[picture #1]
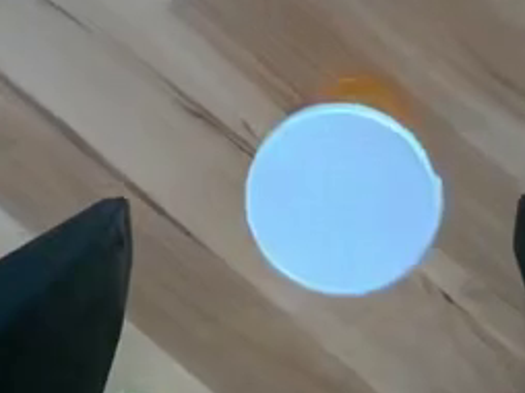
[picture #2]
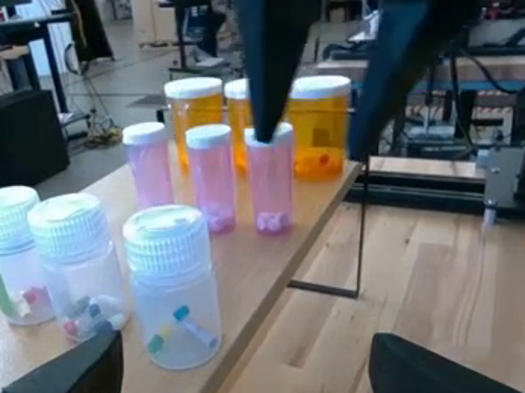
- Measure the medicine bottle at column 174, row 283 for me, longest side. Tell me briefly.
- Around 0.068 m, longest side.
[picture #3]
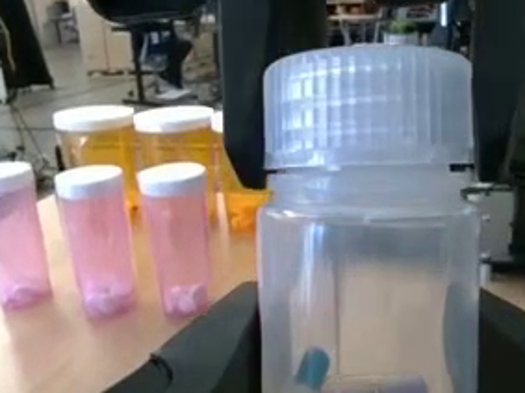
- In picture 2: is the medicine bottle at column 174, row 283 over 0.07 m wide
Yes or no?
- No.
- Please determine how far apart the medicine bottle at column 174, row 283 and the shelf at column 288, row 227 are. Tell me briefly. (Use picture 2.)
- Estimated: 0.129 m.
